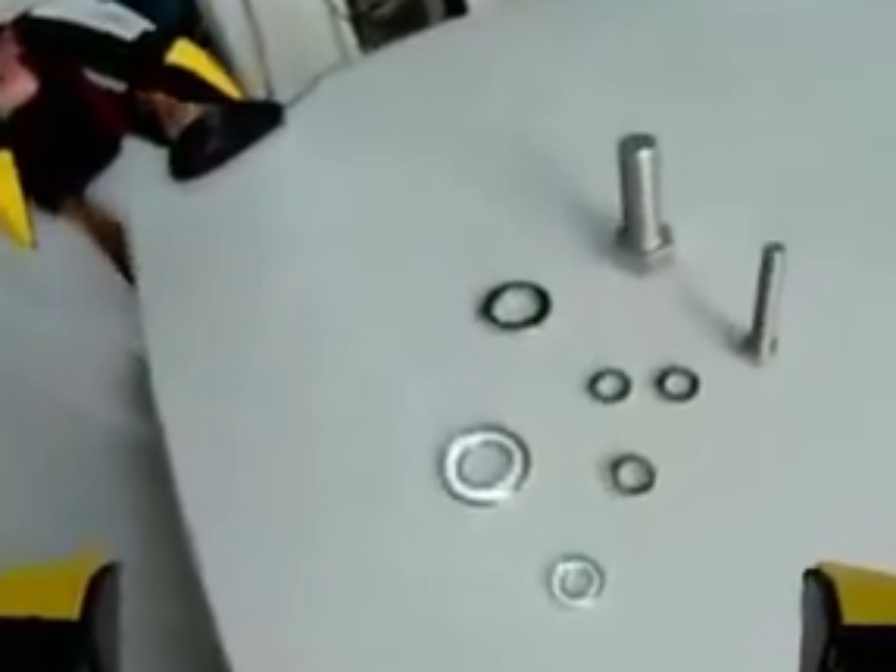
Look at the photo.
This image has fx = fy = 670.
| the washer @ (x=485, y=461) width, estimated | 3.5 centimetres |
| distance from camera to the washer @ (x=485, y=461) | 26.0 centimetres |
